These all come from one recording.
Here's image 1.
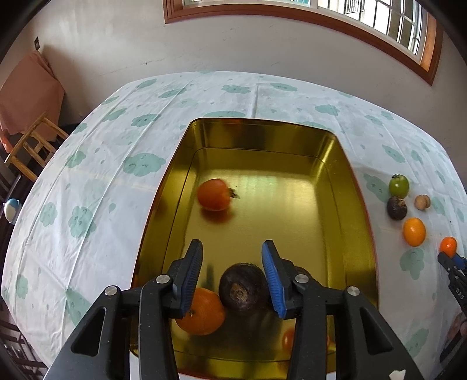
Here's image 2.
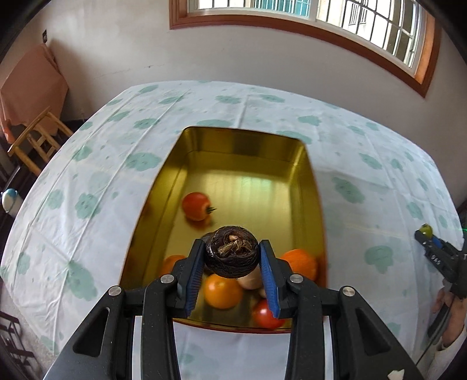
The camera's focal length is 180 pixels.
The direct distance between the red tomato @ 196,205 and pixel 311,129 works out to 29.9 centimetres.
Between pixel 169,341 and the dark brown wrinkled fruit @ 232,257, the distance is 6.4 centimetres.
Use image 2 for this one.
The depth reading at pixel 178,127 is 31.4 centimetres.
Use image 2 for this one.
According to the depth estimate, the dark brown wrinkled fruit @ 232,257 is 10.3 centimetres from the camera.
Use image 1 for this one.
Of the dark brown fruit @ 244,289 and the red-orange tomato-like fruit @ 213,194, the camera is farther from the red-orange tomato-like fruit.
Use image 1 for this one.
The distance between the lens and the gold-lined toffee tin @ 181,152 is 16.7 centimetres.
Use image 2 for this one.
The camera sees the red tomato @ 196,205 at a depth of 18.9 centimetres.
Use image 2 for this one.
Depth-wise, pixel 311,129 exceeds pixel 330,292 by 27.0 centimetres.
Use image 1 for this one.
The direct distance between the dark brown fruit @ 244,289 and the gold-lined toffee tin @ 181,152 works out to 13.3 centimetres.
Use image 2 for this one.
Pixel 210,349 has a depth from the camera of 12.4 centimetres.
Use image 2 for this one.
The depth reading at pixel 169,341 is 4.4 centimetres.
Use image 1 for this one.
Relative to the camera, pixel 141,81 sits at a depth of 42.4 centimetres.
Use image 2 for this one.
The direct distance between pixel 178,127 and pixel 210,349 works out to 34.5 centimetres.
